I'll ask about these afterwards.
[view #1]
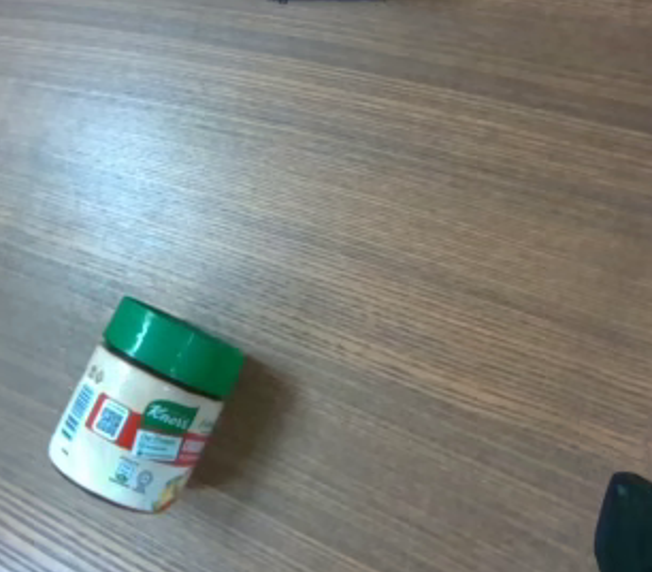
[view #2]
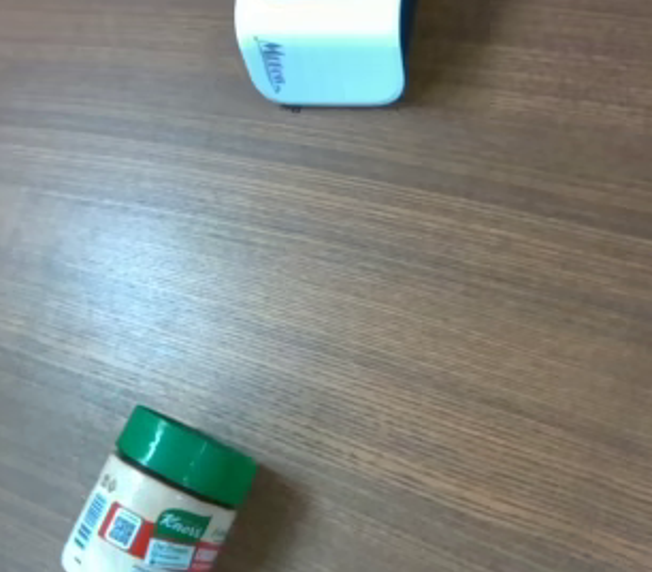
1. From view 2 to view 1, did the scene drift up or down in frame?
Up.
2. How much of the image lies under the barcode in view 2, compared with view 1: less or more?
Less.
